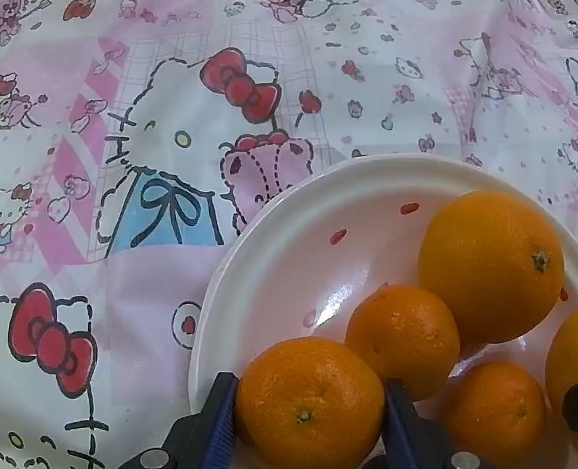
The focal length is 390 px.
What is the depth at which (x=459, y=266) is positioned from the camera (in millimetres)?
131

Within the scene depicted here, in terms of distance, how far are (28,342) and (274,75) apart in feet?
0.585

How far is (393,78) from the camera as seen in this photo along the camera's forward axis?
0.200 meters

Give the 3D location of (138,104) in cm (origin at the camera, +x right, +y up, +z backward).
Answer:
(-8.3, 7.4, -19.7)

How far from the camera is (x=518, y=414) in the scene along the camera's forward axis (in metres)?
0.109

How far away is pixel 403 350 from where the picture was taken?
0.120 m

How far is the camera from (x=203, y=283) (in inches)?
5.88

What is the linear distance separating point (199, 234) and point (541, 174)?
188 mm

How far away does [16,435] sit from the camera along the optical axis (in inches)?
4.31

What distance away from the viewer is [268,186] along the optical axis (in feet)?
0.579

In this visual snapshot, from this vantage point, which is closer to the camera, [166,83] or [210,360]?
[210,360]

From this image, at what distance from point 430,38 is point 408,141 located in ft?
0.314

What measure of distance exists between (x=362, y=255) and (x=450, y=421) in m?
0.080

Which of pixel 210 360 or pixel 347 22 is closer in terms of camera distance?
pixel 210 360

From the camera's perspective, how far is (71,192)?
163 millimetres

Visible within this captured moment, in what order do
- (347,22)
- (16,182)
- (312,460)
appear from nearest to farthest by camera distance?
(312,460) < (16,182) < (347,22)

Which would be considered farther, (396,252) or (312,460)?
(396,252)

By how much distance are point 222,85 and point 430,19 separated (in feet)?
0.517

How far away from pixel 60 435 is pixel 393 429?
118 mm

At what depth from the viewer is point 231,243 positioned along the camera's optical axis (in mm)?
162

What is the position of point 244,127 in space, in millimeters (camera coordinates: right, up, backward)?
(-22, 54, -190)

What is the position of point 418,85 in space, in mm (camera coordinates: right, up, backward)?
(70, 85, -198)

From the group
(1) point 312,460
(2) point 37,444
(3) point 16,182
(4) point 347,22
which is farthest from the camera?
(4) point 347,22
